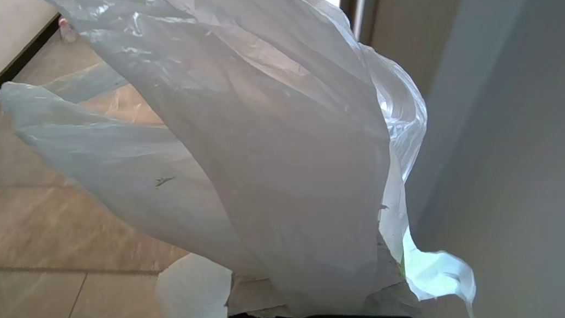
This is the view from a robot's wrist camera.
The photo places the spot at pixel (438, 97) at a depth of 40.5 centimetres.
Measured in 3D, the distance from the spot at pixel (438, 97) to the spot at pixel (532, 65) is 10.5 centimetres.
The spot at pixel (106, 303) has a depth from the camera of 73.3 centimetres.
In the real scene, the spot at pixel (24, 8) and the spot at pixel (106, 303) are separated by 132.4 centimetres, point to point.
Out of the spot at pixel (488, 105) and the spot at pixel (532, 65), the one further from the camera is the spot at pixel (488, 105).
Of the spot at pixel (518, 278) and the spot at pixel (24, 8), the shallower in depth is the spot at pixel (518, 278).
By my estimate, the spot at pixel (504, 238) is 34.7 centimetres from the camera.
